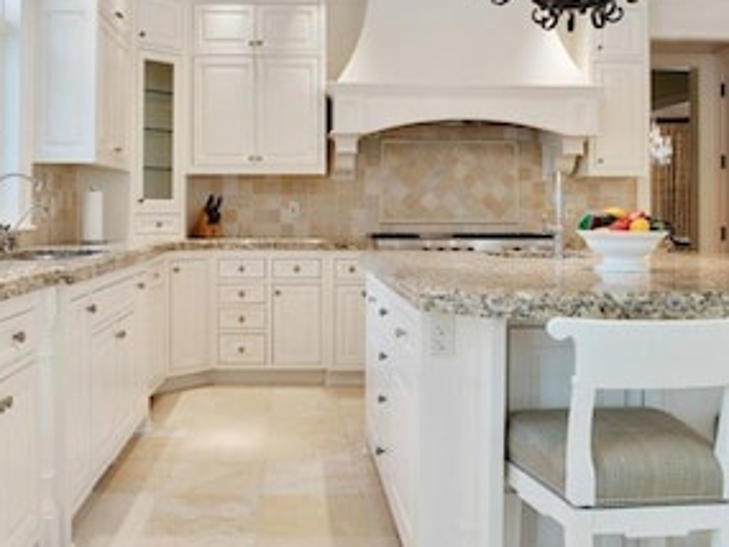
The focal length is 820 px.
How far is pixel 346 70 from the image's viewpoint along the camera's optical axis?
17.0 ft

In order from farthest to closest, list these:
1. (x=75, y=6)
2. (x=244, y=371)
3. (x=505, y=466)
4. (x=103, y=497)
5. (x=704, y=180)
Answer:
1. (x=704, y=180)
2. (x=244, y=371)
3. (x=75, y=6)
4. (x=103, y=497)
5. (x=505, y=466)

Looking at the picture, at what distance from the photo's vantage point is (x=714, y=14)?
231 inches

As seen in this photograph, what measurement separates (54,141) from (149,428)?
1.50 m

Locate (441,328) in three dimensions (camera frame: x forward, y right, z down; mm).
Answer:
(2073, 188, 136)

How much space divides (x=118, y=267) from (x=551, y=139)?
11.3 ft

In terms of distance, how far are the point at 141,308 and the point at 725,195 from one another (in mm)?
4942

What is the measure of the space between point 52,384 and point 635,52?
4510 mm

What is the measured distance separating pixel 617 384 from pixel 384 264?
1375 millimetres

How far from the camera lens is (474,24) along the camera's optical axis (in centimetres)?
530

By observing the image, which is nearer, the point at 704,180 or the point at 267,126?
the point at 267,126

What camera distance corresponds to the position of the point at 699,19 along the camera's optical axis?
19.2 ft

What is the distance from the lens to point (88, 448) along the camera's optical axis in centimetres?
283

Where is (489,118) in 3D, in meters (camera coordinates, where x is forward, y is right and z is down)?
(5.35, 0.80, -1.01)

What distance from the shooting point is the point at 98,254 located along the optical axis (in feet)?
10.9

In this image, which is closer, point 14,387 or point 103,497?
point 14,387

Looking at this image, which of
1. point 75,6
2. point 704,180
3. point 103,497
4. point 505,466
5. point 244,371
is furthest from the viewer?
point 704,180

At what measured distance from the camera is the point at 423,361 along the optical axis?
2.08 metres

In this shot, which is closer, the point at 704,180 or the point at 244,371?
the point at 244,371

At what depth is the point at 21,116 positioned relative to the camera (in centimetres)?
374

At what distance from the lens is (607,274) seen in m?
2.27

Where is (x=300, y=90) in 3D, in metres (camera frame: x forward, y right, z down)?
(5.35, -0.43, -1.21)

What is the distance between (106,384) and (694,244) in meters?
5.77
